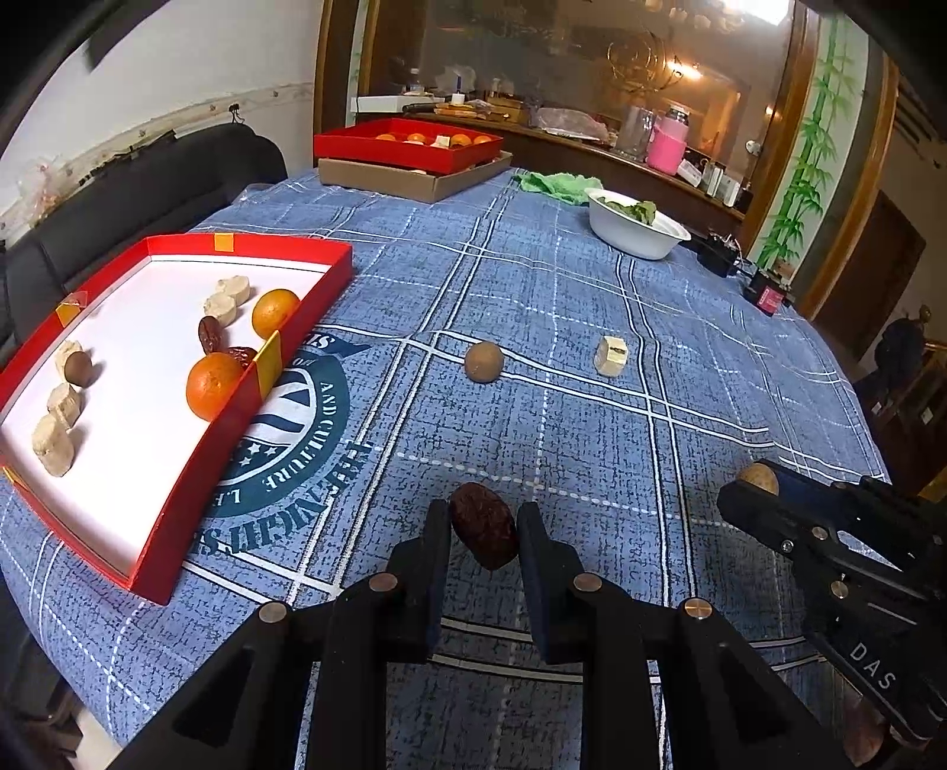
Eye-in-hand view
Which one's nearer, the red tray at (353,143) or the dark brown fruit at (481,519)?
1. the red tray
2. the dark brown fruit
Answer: 2
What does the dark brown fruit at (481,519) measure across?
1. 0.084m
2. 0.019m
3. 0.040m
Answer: 2
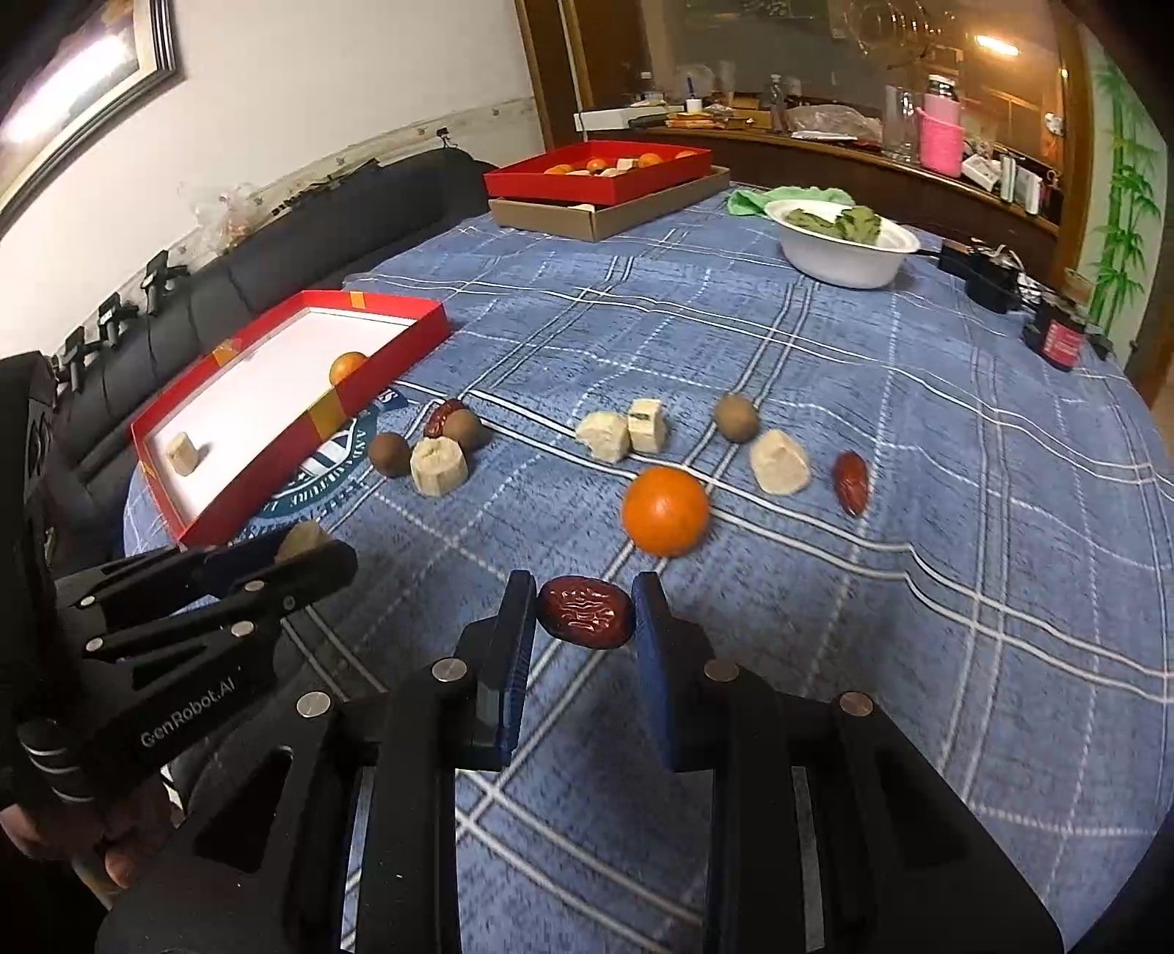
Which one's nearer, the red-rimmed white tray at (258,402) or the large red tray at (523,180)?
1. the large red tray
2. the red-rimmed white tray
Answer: 2
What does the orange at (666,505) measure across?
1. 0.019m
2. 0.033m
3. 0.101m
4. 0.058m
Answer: 2
